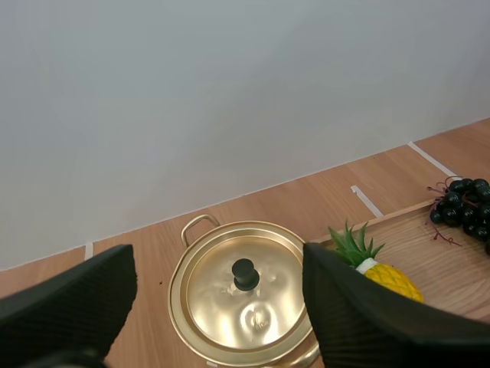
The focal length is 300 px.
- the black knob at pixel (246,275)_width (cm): 2.2
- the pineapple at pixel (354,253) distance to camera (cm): 33.8
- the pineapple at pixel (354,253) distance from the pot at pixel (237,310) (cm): 14.7
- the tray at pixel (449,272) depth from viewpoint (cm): 37.1
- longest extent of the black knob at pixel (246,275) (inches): 1.2
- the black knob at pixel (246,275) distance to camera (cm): 28.9
